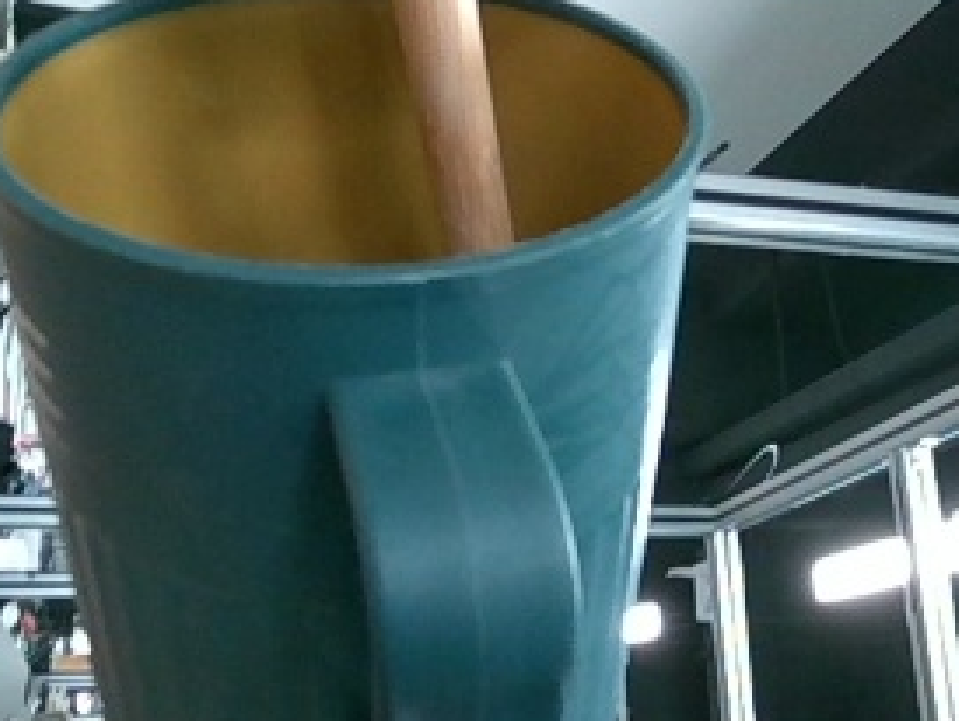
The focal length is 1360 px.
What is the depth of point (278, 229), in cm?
18.4
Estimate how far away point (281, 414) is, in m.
0.123
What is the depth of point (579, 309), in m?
0.127
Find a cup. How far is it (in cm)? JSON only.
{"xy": [351, 449], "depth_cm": 11.7}
